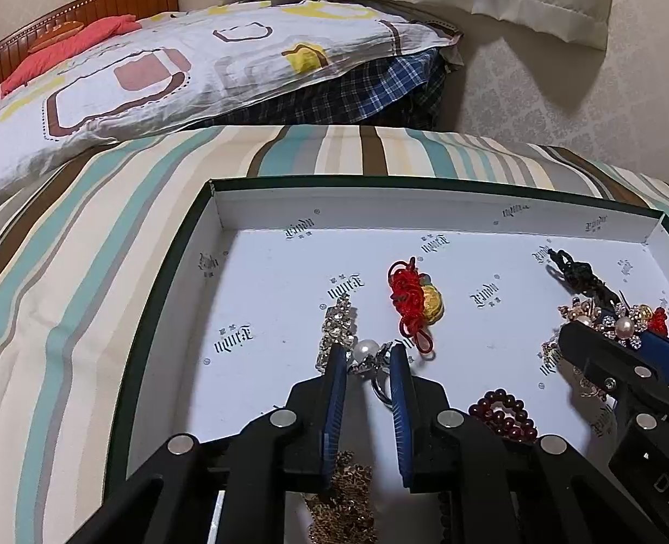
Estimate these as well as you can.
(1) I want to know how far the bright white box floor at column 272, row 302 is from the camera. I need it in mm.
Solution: 159
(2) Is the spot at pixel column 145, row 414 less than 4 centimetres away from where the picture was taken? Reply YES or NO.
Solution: NO
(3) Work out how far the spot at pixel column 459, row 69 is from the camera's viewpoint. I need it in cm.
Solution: 75.1
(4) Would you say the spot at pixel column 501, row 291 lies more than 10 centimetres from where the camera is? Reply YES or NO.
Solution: YES
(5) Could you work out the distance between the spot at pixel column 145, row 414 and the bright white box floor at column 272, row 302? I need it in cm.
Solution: 8.0
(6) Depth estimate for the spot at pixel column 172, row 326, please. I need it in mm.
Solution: 130
